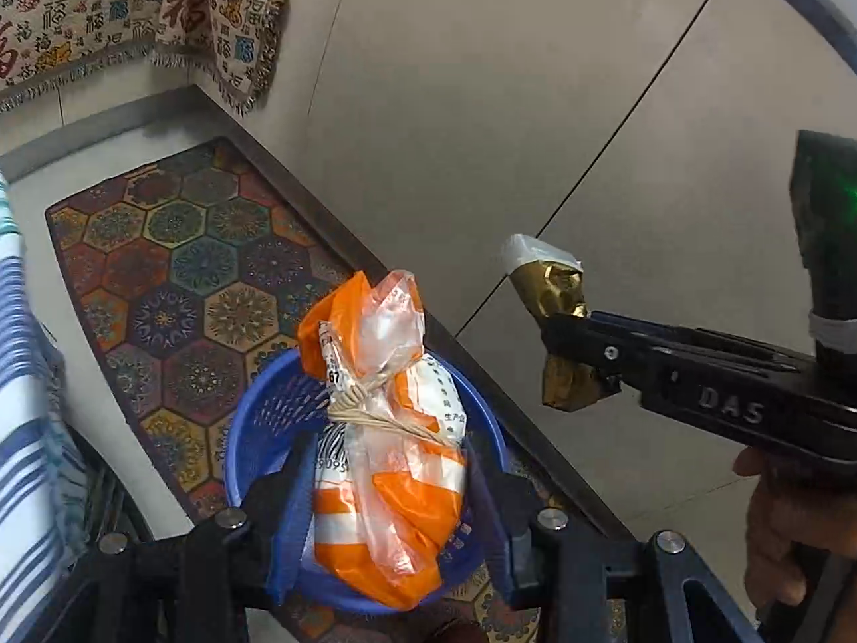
(1) To pick up the orange-and-white bag, how wide is it across in millimeters?
Solution: ~40mm
(2) Give me the depth of the orange-and-white bag. Answer in millimeters.
Solution: ~96mm
